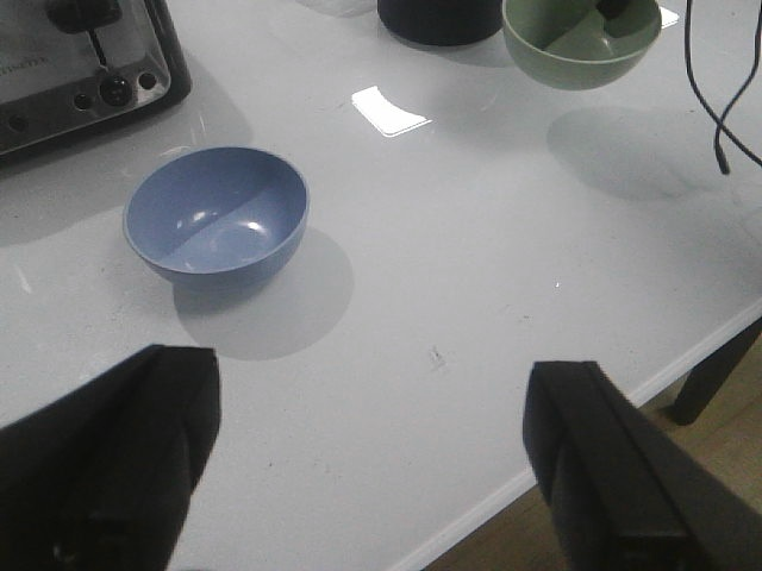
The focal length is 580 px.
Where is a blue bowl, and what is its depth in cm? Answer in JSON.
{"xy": [216, 220], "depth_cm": 49.0}
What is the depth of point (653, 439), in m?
0.085
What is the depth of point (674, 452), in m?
0.082
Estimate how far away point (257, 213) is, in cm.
49.5
